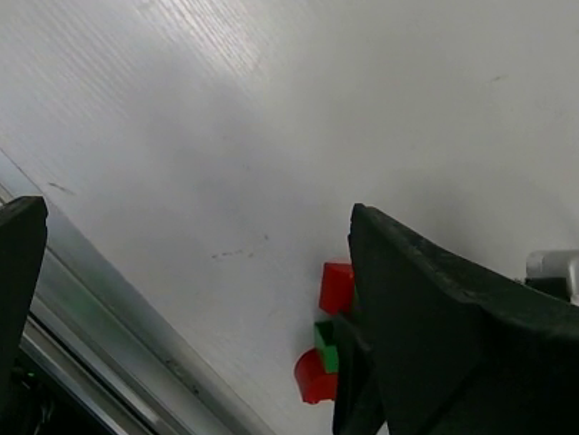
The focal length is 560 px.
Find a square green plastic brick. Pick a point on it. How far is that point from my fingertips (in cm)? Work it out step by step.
Where the fingertips would meet: at (194, 214), depth ≈ 14.9 cm
Square green plastic brick: at (323, 331), depth ≈ 37.1 cm
Forward = object depth - fingertip depth = 37.1 - 14.9 = 22.2 cm
Right of the fingertips ≈ 7.6 cm
Down from the fingertips ≈ 10.2 cm
Total distance = sqrt(forward^2 + right^2 + down^2) = sqrt(22.2^2 + 7.6^2 + 10.2^2) = 25.6 cm
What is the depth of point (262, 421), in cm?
39.7
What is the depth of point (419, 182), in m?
0.370
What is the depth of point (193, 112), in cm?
35.5
